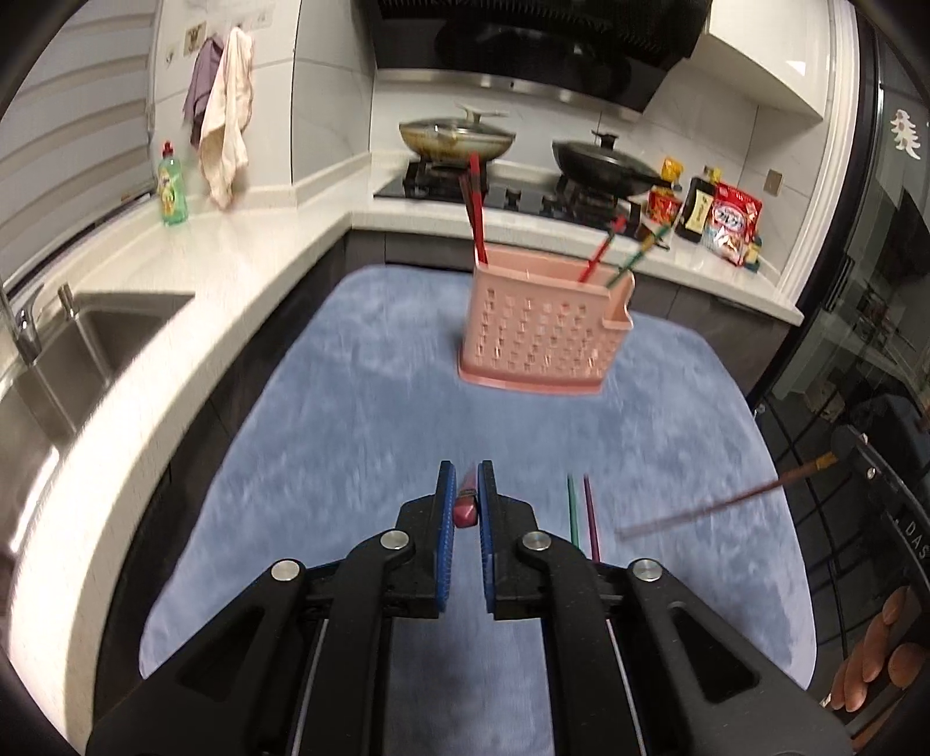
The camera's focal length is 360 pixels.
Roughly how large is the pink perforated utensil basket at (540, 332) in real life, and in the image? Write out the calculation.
Actual span ≈ 16.1 cm
Edge pixels: (538, 392), (559, 256)
Span in the image = √((559 - 538)² + (392 - 256)²) = 138 px
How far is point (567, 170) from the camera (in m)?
0.832
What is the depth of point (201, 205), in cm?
64.3
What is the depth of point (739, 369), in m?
0.915
